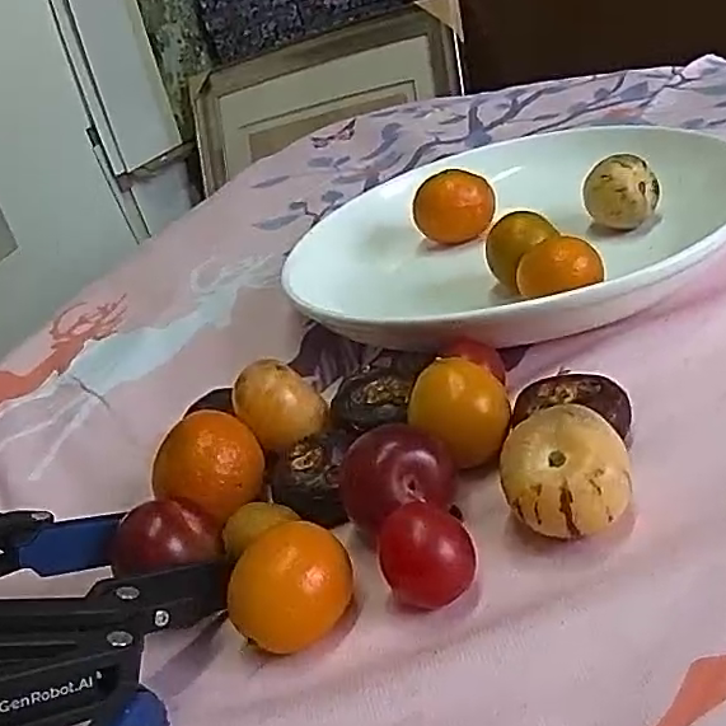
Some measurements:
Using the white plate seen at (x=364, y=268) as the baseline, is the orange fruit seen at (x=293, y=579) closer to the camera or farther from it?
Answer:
closer
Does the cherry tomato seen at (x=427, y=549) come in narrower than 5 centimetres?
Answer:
Yes.
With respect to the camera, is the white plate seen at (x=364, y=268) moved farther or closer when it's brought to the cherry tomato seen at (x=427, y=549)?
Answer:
closer
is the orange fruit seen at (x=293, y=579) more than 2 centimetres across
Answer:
Yes.
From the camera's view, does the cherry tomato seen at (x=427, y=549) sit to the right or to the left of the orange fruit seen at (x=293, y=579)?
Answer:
right
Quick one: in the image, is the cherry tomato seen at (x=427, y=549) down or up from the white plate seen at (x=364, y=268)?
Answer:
down
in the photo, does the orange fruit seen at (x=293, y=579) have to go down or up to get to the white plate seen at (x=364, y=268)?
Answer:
up
